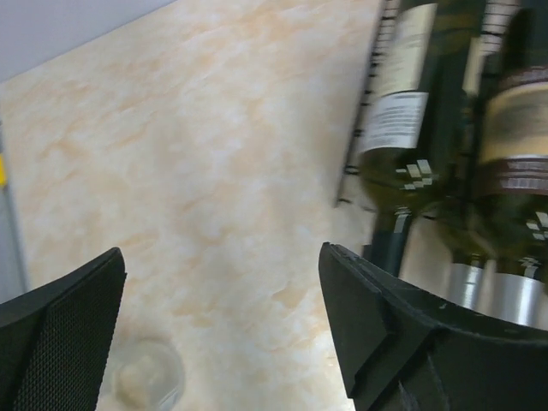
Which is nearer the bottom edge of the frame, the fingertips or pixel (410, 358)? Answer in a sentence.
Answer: Pixel (410, 358) is closer to the bottom edge than the fingertips.
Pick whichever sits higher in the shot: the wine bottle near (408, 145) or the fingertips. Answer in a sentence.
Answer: In the shot, the wine bottle near (408, 145) appears higher than the fingertips.
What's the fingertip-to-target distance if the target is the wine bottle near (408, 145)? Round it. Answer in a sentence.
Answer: The separation between the fingertips and the wine bottle near (408, 145) measures 19 cm.
